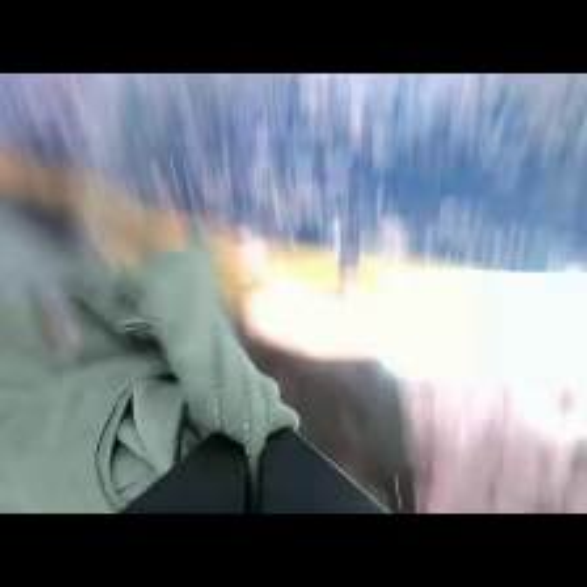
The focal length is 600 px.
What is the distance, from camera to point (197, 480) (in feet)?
0.45

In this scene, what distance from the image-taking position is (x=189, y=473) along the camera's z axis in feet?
0.47
